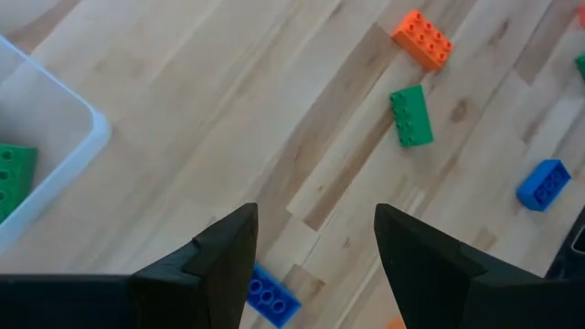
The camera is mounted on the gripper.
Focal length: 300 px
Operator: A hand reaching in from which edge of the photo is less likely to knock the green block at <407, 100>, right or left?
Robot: left
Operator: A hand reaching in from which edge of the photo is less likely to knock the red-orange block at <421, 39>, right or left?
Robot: left
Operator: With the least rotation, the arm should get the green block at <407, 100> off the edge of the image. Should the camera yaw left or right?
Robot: left
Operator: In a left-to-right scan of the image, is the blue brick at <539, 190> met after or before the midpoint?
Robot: after
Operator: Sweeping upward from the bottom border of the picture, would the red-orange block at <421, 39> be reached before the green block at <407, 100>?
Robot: no
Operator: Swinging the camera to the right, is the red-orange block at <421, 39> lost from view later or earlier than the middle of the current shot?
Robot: later
